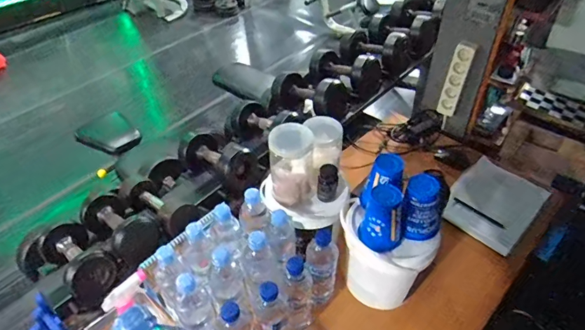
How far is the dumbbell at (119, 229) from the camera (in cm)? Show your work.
Opposite edges: (95, 197), (152, 252)
Real span ≈ 19.8 cm
Apparent span = √((152 − 95)² + (252 − 197)²) = 79 px
Focal length ≈ 400 px
Depth = focal length × real span ÷ apparent span = 400 × 19.8 ÷ 79 = 100.3 cm
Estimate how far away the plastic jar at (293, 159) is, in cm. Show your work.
Opposite edges: (289, 122), (289, 207)
Real span ≈ 18.2 cm
Apparent span = 207 − 122 = 85 px
Depth = focal length × real span ÷ apparent span = 400 × 18.2 ÷ 85 = 85.6 cm
